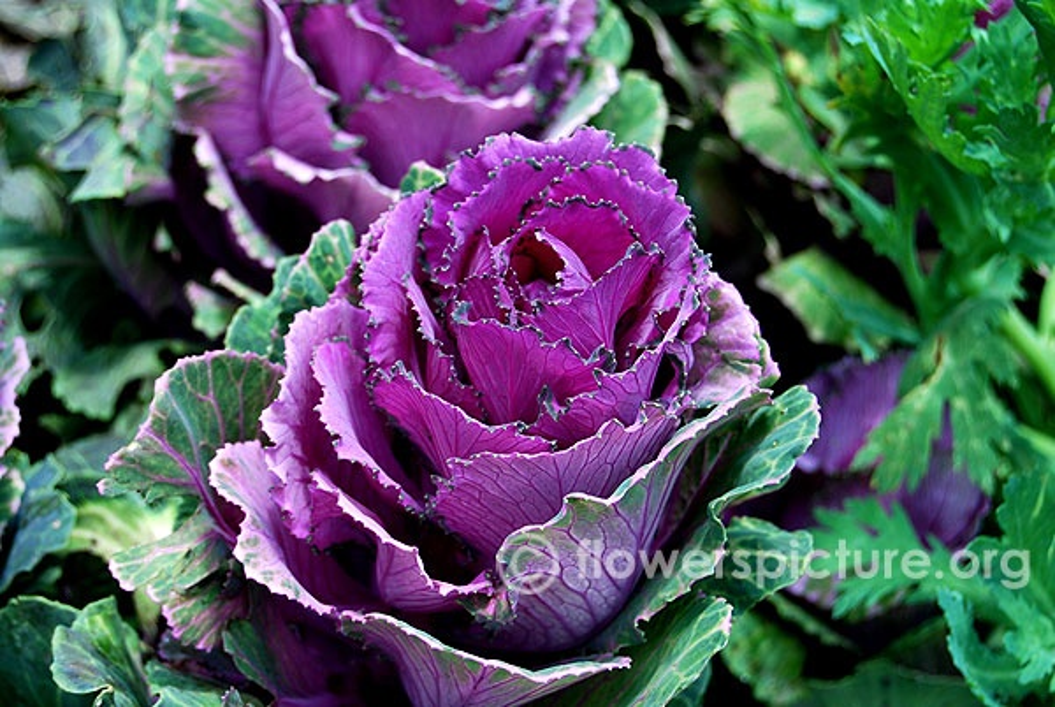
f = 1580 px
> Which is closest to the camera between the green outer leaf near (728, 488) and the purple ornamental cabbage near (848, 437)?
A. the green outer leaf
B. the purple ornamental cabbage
A
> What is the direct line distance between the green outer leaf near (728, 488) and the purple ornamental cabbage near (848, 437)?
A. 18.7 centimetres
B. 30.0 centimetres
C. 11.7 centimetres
A
